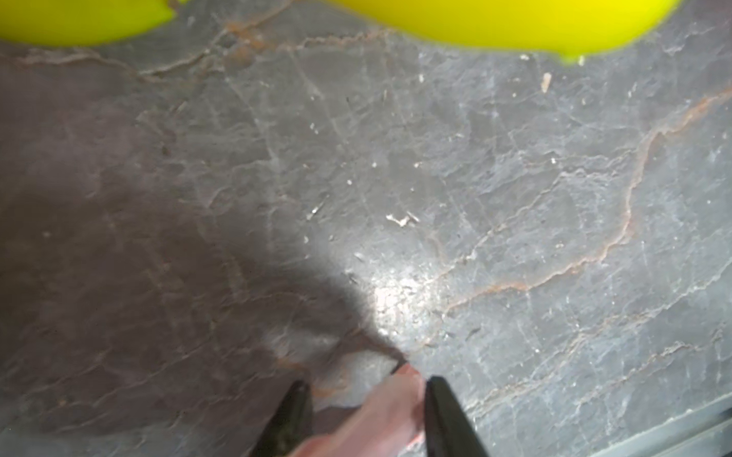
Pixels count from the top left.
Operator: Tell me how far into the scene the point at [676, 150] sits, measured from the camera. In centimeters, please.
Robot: 15.5 centimeters
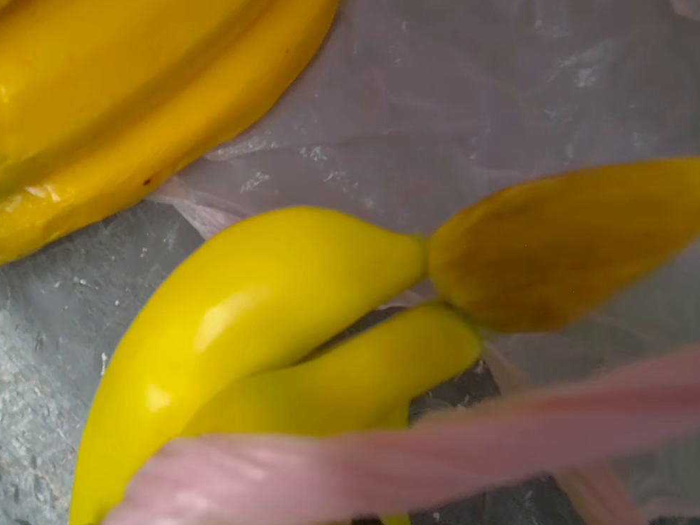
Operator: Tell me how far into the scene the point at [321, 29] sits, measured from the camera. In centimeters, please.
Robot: 15.6 centimeters
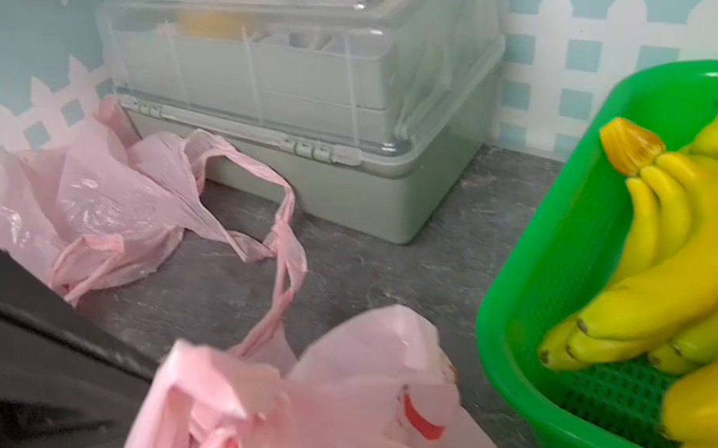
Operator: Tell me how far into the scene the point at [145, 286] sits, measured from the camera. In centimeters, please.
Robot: 53.2 centimeters
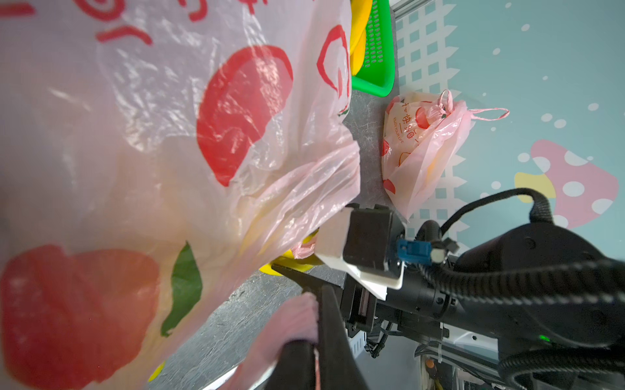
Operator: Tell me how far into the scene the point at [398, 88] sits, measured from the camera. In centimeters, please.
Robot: 70.3 centimeters
